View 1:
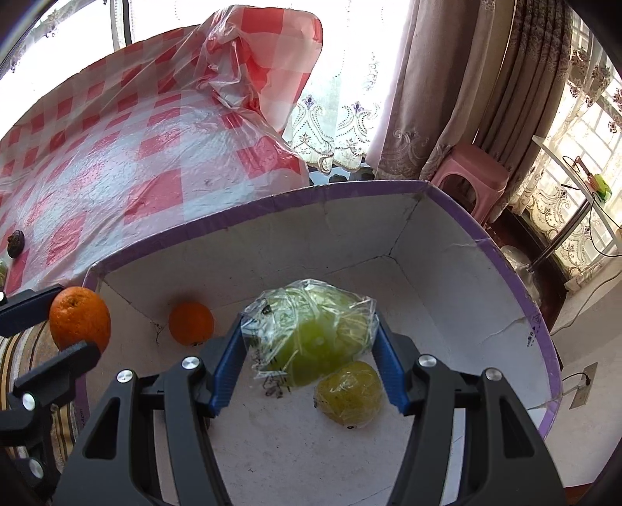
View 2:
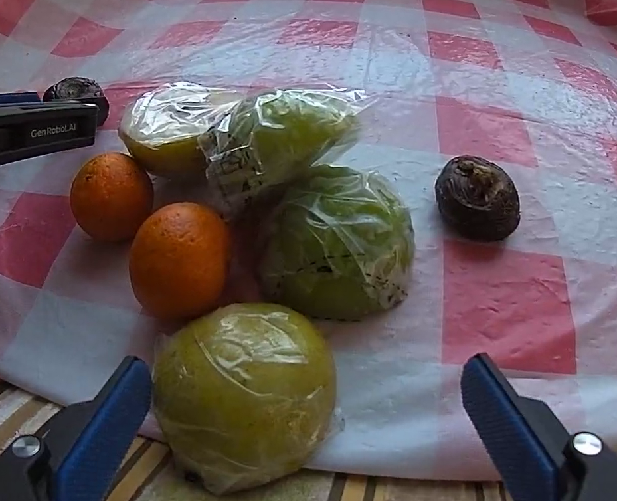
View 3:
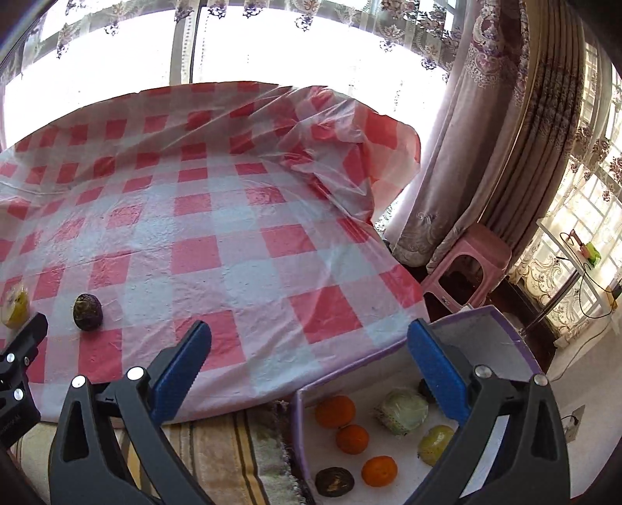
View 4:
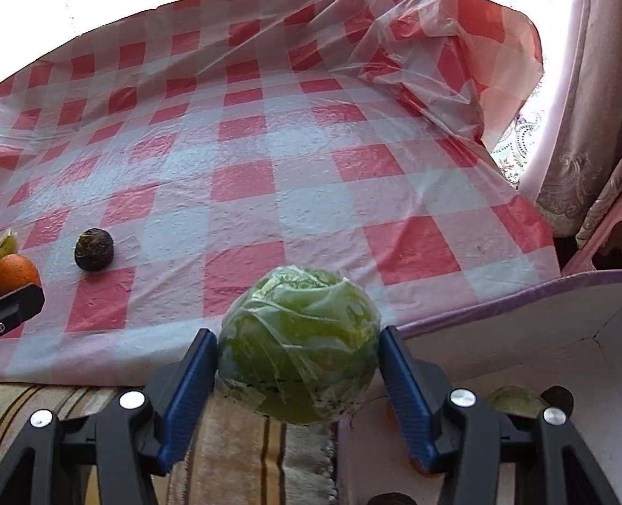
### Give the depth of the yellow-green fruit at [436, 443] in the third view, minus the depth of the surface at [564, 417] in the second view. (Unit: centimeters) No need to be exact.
9 cm

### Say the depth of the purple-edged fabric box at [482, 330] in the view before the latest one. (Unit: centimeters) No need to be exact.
about 28 cm

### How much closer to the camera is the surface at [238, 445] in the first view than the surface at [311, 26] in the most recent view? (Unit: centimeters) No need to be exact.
32 cm

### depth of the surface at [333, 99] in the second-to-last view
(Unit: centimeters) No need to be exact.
about 34 cm

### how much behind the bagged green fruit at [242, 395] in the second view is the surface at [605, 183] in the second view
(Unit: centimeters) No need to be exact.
about 8 cm

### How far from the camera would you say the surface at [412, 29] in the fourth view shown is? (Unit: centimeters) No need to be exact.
about 31 cm

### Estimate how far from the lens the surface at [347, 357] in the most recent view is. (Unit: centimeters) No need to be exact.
about 10 cm

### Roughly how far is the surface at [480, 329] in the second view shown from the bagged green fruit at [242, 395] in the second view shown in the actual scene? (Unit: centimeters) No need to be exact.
about 9 cm

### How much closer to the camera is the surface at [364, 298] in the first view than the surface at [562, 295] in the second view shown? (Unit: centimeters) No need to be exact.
4 cm

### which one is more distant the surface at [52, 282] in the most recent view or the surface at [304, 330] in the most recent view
the surface at [52, 282] in the most recent view

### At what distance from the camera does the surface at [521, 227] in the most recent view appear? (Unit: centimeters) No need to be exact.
about 22 cm

